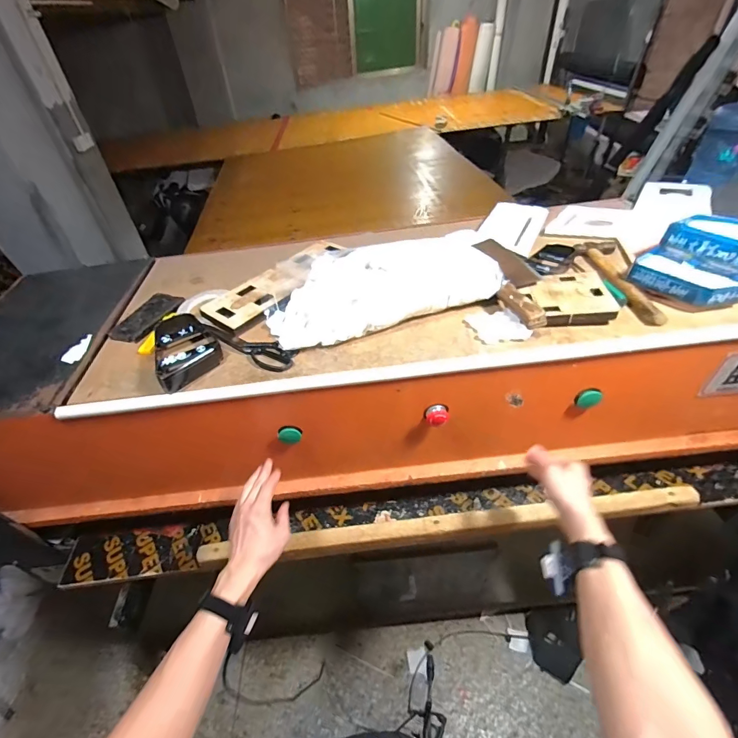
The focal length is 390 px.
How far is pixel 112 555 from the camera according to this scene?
76.0cm

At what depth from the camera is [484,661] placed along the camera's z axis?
1381 mm

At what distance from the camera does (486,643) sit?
4.652ft

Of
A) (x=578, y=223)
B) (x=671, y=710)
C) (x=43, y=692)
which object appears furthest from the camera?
(x=43, y=692)

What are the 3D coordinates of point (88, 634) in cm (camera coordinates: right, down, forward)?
(-118.8, 112.2, 146.7)

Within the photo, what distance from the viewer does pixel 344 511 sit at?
0.827 metres

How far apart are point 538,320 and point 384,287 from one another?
256 millimetres

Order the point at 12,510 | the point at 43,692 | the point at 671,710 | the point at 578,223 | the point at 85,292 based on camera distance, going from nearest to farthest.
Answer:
the point at 671,710
the point at 12,510
the point at 85,292
the point at 578,223
the point at 43,692

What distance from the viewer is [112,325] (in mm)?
753

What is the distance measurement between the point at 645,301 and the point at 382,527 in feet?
2.011

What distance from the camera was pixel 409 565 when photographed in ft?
5.147

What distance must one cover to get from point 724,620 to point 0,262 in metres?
3.371

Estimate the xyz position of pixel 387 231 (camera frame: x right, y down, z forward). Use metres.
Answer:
(0.043, -0.352, 1.037)

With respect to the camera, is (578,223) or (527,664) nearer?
(578,223)

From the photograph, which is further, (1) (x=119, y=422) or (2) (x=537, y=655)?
(2) (x=537, y=655)

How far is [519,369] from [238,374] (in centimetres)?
45.5

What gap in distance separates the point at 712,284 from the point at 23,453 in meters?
1.200

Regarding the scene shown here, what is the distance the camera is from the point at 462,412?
686 millimetres

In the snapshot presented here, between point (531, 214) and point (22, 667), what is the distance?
2.367m

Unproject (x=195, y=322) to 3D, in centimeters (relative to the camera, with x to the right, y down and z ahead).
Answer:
(-32.6, -8.5, 70.4)

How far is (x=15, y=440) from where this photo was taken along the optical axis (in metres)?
0.603

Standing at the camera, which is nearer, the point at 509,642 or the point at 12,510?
the point at 12,510

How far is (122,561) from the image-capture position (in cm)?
75.1
